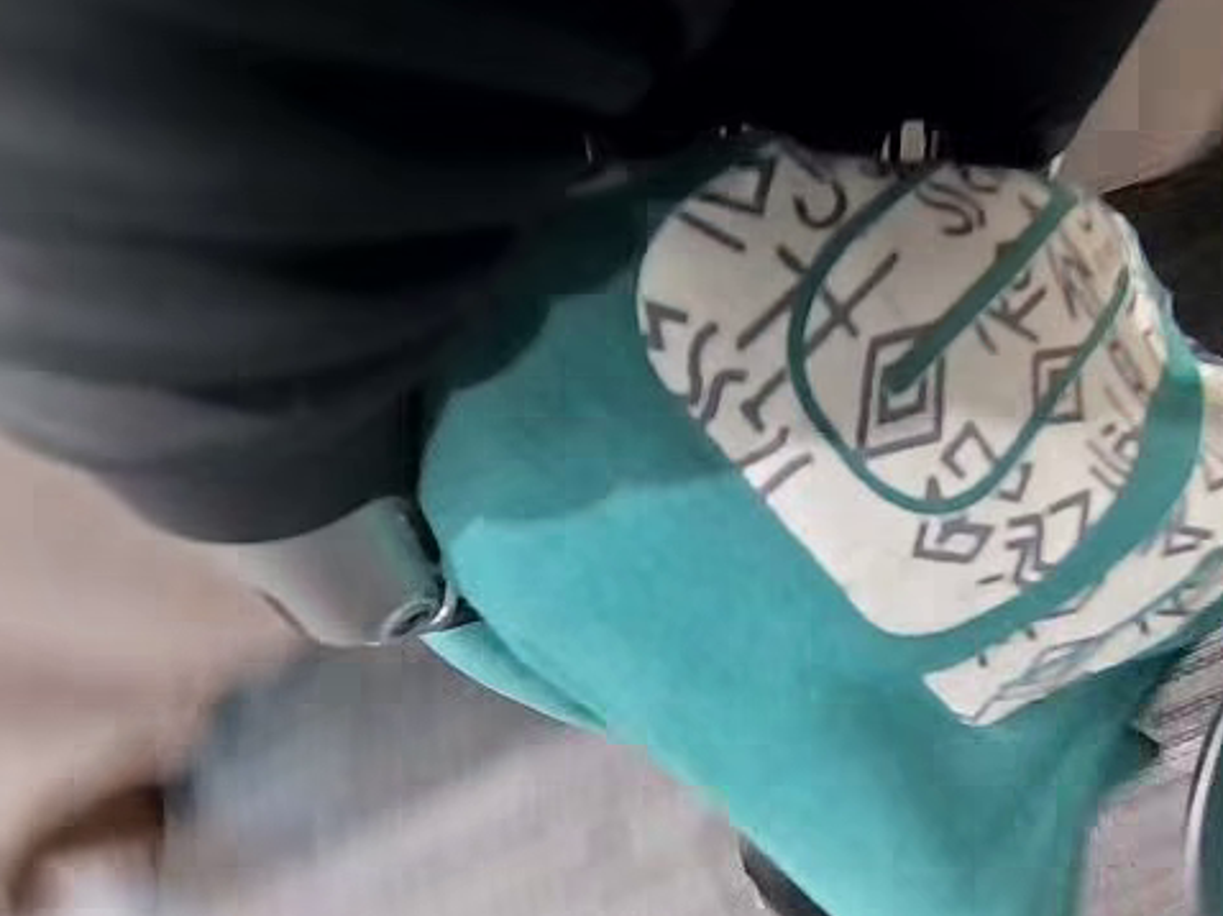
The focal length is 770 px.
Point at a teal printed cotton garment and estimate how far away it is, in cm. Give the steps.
Position in the image: (753, 727)
Endpoints: (704, 792), (1134, 238)
Size in pixels = sqrt((1134 - 704)**2 + (792 - 238)**2) = 701 px
Physical size ~ 8.0 cm
Distance = focal length * physical size / size in pixels = 770 * 8.0 / 701 = 8.8 cm
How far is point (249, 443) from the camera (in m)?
0.068
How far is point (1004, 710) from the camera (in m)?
0.089
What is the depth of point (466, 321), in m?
0.071
